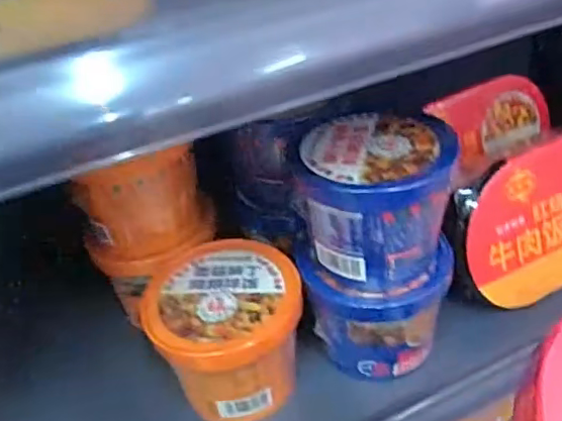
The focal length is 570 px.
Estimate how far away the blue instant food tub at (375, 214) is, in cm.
41.0
